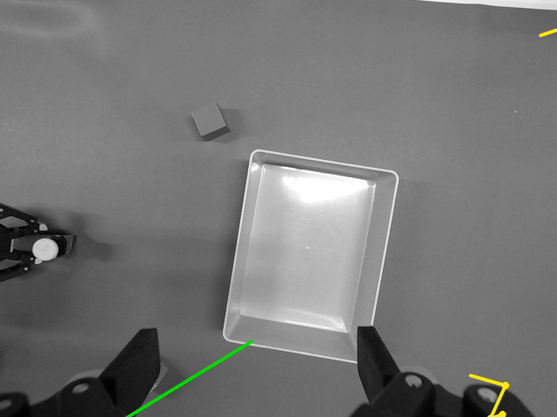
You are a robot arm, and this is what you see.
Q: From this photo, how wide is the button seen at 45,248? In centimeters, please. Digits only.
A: 4.5
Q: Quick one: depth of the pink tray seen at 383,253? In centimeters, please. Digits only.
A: 54.3
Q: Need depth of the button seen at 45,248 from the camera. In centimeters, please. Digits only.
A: 58.7
